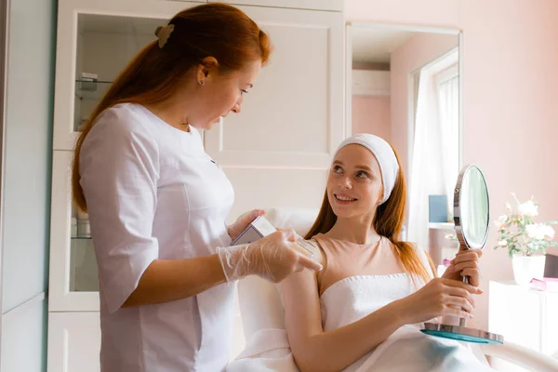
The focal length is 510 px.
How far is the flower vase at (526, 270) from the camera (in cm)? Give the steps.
Opposite edges: (511, 266), (544, 266)
True size: about 16.3 cm
Size in pixels = 544 - 511 = 33 px
Depth = focal length * true size / size in pixels = 510 * 16.3 / 33 = 251.9 cm
